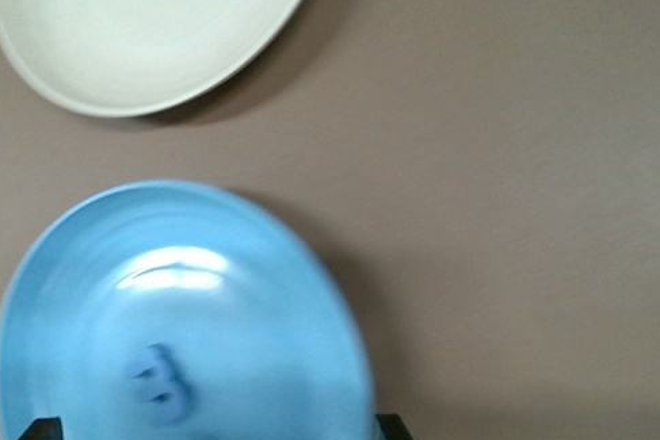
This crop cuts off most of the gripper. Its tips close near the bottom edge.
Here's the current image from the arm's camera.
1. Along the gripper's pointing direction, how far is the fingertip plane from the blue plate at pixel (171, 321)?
About 0.108m.
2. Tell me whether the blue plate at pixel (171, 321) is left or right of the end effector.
I'd say left.
